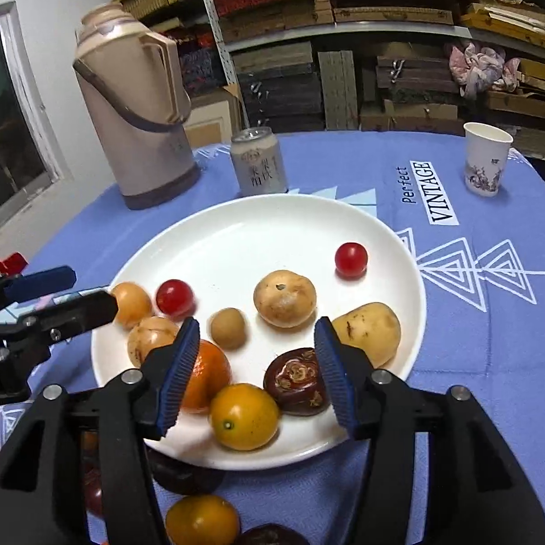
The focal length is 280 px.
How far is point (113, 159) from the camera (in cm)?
41.1
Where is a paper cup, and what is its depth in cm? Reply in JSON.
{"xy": [485, 158], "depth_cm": 23.6}
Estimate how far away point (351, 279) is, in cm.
21.6
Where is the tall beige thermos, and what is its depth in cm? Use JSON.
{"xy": [134, 106], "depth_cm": 34.9}
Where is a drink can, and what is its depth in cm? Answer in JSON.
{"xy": [258, 160], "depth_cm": 32.3}
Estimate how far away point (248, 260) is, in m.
0.267
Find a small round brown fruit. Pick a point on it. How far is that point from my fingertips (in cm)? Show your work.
Where the fingertips would meet: pixel (258, 331), depth ~ 12.9 cm
Small round brown fruit: pixel (228, 327), depth ~ 18.1 cm
Forward = object depth - fingertip depth = 18.1 - 12.9 = 5.2 cm
Right of the fingertips ~ -1.9 cm
Down from the fingertips ~ 1.2 cm
Distance = sqrt(forward**2 + right**2 + down**2) = sqrt(5.2**2 + (-1.9)**2 + 1.2**2) = 5.7 cm
